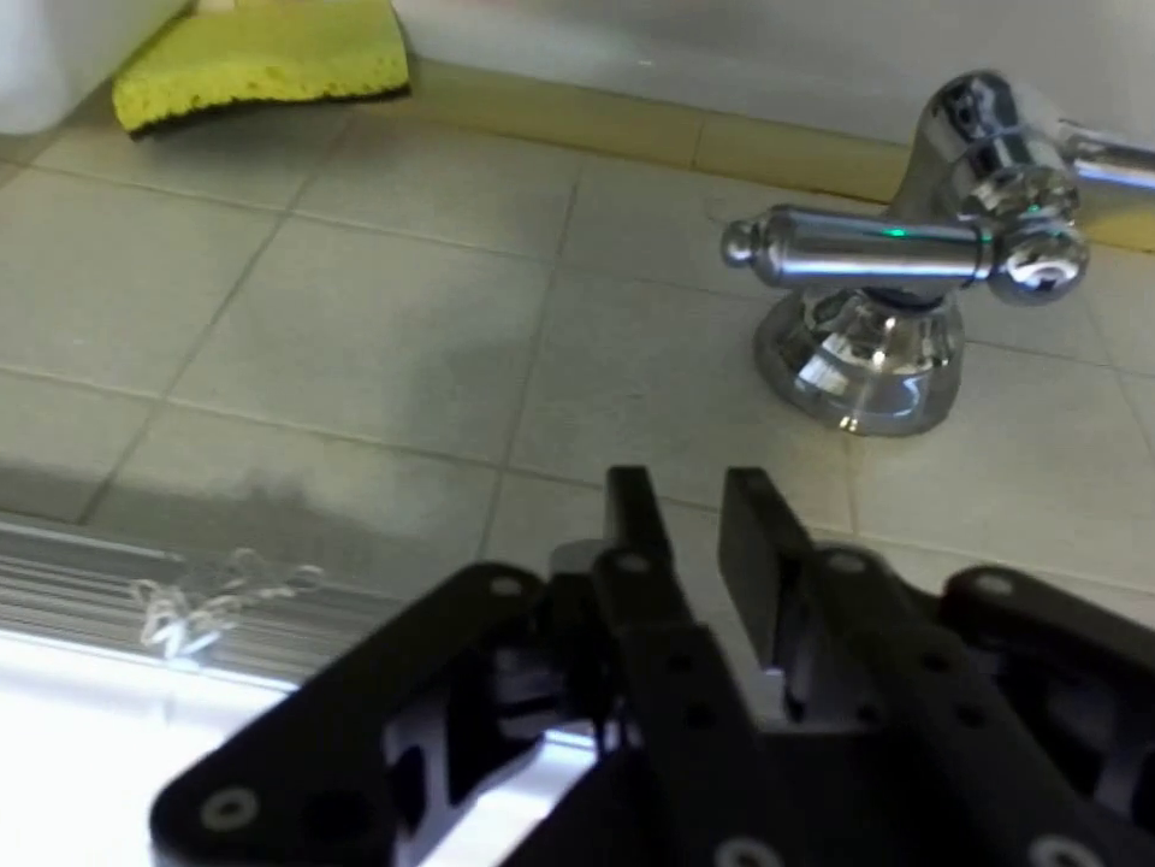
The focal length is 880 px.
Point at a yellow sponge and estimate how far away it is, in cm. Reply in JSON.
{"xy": [283, 49], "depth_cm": 35.2}
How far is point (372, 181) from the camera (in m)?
0.375
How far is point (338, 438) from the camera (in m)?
0.272
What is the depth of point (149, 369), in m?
0.284
